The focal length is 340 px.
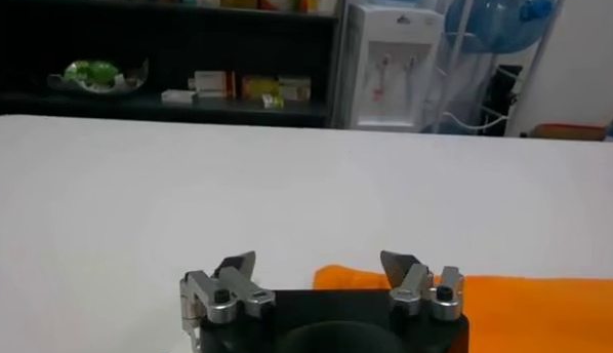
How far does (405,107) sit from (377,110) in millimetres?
118

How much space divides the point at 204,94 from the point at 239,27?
0.339 meters

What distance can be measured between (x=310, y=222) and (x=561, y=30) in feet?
6.421

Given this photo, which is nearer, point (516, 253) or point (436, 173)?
point (516, 253)

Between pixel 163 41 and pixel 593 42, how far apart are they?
207.8 centimetres

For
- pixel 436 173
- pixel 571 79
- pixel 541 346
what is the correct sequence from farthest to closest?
pixel 571 79, pixel 436 173, pixel 541 346

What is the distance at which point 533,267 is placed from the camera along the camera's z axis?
0.267 meters

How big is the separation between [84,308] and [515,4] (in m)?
1.453

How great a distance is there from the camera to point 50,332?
198mm

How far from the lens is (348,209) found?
0.318m

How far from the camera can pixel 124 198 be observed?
1.027 feet

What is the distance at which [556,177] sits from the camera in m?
0.398

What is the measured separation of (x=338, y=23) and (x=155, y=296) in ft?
4.120

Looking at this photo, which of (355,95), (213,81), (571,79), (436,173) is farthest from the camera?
(571,79)

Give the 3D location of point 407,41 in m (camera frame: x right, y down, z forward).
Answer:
(0.370, -0.493, 1.230)

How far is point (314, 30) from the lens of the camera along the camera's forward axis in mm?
1523

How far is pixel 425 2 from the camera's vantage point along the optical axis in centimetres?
149.0

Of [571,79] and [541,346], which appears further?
[571,79]

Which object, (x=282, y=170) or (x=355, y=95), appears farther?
(x=355, y=95)

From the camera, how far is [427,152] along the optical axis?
43.1cm

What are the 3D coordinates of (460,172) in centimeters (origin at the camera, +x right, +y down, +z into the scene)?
(18.0, -0.4, 39.2)

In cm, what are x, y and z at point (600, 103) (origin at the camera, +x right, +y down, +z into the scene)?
(161.4, -40.2, 183.2)

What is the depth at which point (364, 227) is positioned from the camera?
0.980 feet
